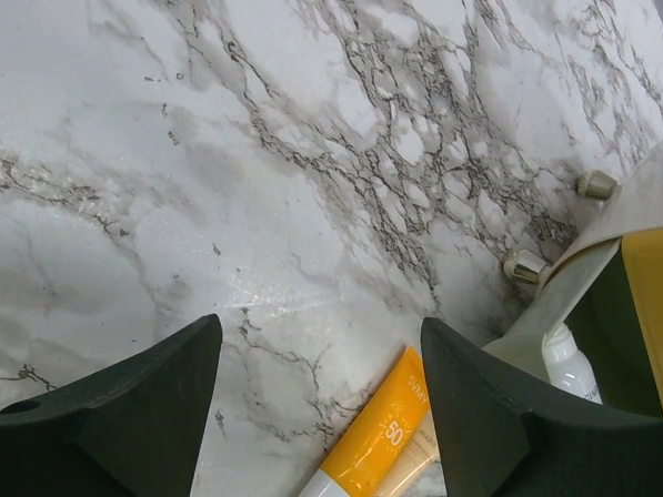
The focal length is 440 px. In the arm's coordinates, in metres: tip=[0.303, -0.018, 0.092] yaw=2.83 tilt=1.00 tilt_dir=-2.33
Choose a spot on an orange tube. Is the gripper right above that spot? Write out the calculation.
Orange tube: pixel (372, 443)
Spot straight below the gripper: (235, 308)
Error right in the image ≈ 0.075 m
Error up in the image ≈ -0.079 m
Image right, in the arm's axes = (cos(yaw), sin(yaw)) = (cos(2.83), sin(2.83)) = (-0.952, 0.307)
Image up, in the arm's axes = (-sin(yaw), cos(yaw)) = (-0.307, -0.952)
Move = error right · image right + error up · image up = 0.075 · (-0.952, 0.307) + (-0.079) · (-0.307, -0.952) = (-0.047, 0.098) m
New position = tip + move = (0.303, -0.018) + (-0.047, 0.098) = (0.256, 0.080) m
Distance to move = √((-0.047)² + 0.098²) = 0.109 m
Lined up (within 0.02 m)? 0.109 ≥ 0.02, so no
